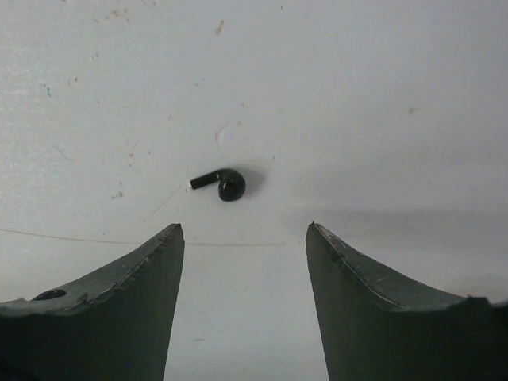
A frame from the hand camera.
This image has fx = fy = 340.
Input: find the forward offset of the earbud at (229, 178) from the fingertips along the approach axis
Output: around 4.2 centimeters
